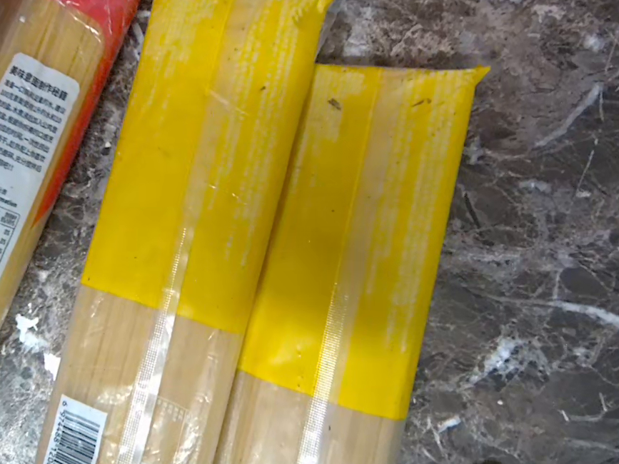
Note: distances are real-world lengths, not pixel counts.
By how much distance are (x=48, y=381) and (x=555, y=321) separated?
0.806 feet

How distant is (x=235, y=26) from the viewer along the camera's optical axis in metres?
0.210

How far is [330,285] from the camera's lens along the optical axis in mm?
211

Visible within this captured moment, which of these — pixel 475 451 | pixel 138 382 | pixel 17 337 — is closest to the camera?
pixel 138 382

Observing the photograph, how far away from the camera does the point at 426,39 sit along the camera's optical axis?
0.254m

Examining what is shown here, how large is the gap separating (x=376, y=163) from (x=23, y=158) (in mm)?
158

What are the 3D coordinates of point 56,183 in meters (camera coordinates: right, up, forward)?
(-0.121, 0.021, 0.211)

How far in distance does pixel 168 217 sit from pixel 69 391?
8.6cm

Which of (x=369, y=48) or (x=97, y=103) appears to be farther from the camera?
(x=369, y=48)

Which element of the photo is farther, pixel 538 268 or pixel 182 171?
pixel 538 268

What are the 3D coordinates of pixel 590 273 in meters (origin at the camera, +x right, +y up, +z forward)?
(0.128, -0.017, 0.256)

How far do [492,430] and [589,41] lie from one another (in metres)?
0.182

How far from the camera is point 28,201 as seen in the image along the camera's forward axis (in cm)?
20.1

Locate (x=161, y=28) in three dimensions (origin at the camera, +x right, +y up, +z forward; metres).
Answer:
(-0.071, 0.091, 0.216)

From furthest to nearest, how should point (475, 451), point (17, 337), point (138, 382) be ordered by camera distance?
point (475, 451), point (17, 337), point (138, 382)

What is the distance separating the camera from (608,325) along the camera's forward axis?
0.840 feet

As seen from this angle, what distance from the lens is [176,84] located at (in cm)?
21.0

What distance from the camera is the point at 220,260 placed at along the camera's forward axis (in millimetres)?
202

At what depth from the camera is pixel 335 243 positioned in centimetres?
21.3

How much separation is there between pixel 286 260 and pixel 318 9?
108mm

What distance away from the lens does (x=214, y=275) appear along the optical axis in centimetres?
20.2

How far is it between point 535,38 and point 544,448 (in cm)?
18.3

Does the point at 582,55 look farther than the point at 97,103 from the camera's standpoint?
Yes
